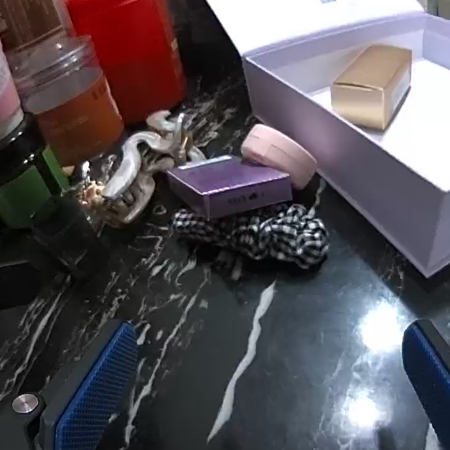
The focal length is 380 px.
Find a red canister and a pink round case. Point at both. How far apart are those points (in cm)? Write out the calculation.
Red canister: at (129, 40), depth ≈ 31.2 cm
Pink round case: at (281, 155), depth ≈ 22.5 cm
Difference in the image plane ≈ 18.7 cm
Depth difference = 31.2 - 22.5 = 8.7 cm
Distance = √(difference in the image plane² + depth difference²) = √(18.7² + 8.7²) = 20.6 cm
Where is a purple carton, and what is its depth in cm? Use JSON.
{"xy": [228, 190], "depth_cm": 19.3}
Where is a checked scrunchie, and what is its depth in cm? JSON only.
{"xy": [259, 239], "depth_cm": 20.4}
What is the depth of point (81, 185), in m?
0.26
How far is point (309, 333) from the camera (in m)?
0.18
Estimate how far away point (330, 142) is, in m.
0.24
